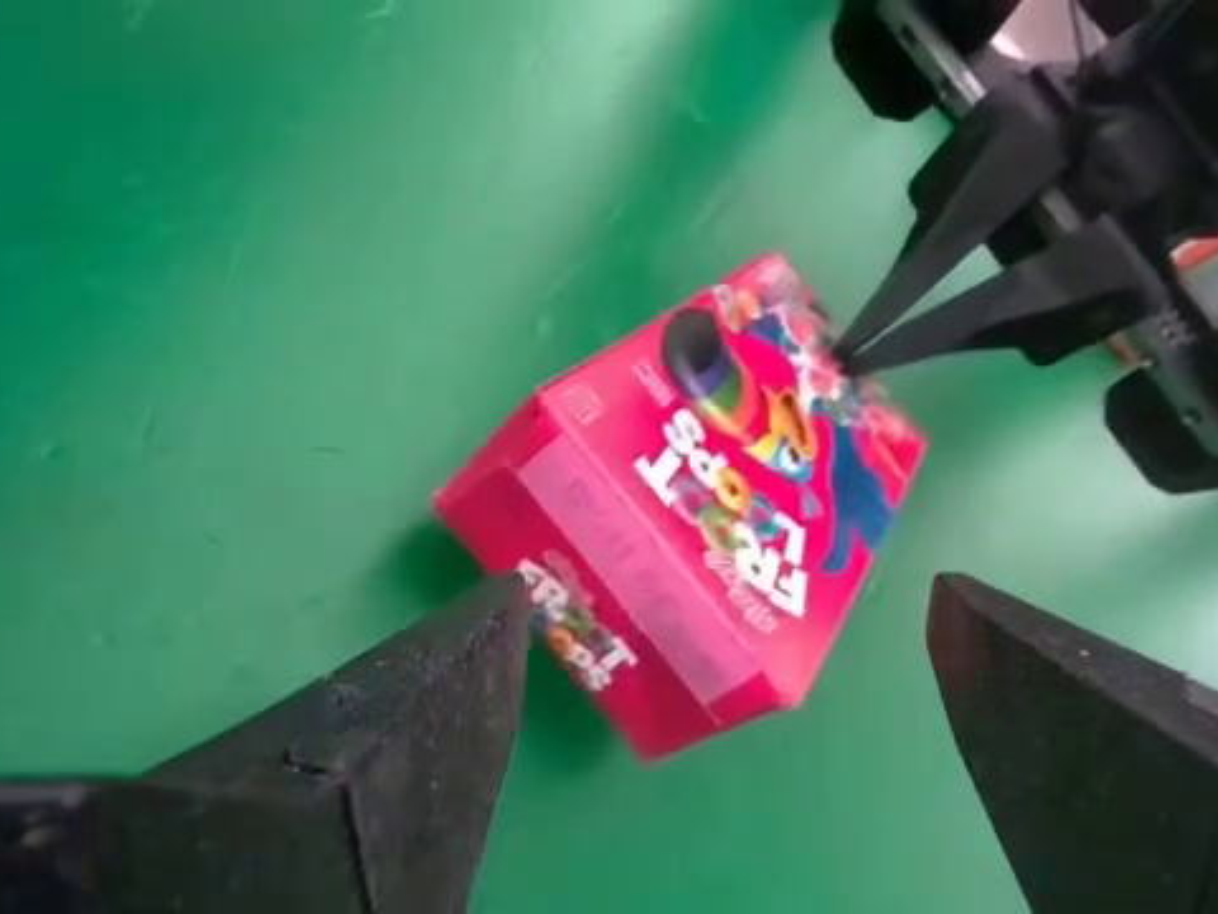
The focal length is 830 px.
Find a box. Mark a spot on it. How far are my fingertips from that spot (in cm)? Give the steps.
Where the fingertips would meet: at (733, 608), depth ≈ 11.0 cm
Box: at (686, 486), depth ≈ 15.4 cm
Ahead = object depth − fingertip depth = 15.4 − 11.0 = 4.4 cm
Right of the fingertips ≈ -0.5 cm
Down from the fingertips ≈ -1.5 cm
Straight-line distance = √(ahead² + right² + down²) = √(4.4² + (-0.5)² + (-1.5)²) = 4.7 cm
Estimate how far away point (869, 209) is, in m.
0.363
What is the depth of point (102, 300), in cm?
16.0
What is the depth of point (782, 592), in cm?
15.7
